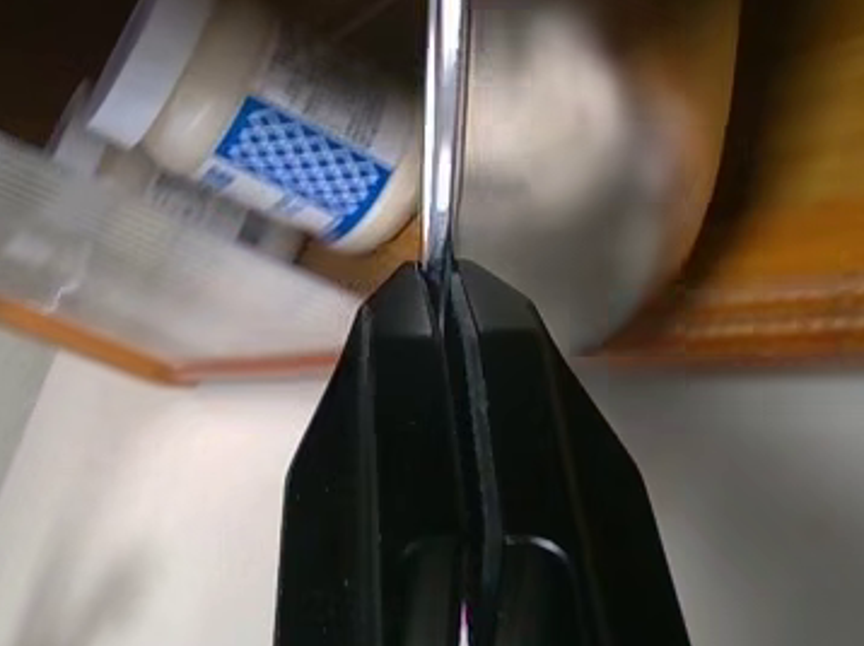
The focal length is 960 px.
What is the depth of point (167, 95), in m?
0.27
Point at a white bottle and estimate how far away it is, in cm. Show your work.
Position in the image: (235, 102)
Opposite edges: (226, 197), (312, 43)
Size in the image = √((312 - 226)² + (197 - 43)²) = 176 px
Physical size ≈ 5.4 cm
Distance = focal length × physical size / size in the image = 960 × 5.4 / 176 = 29.5 cm
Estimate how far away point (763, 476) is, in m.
0.16
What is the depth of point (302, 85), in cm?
29.1
